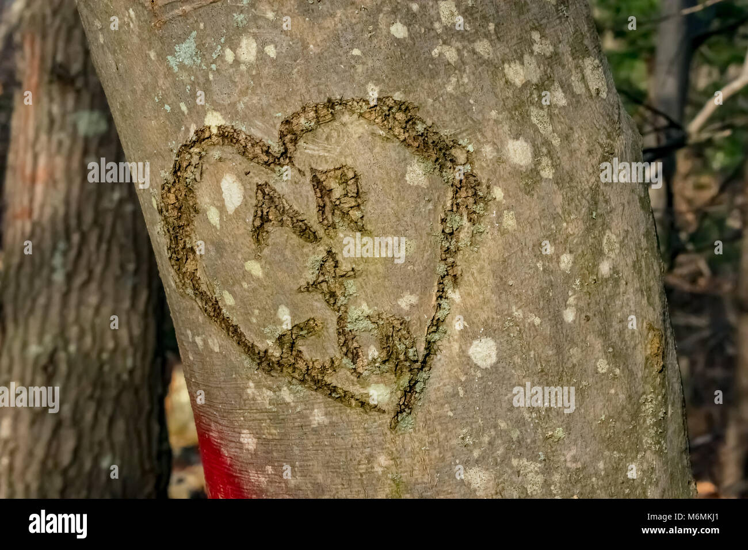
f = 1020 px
Q1. how wide the carved heart at (329, 218) is?
A: 125mm B: 180mm C: 87mm D: 61mm
A1. B

Q2. What distance is the carved heart at (329, 218) from the camera at?
A: 906mm B: 217mm C: 563mm D: 350mm
A2. C

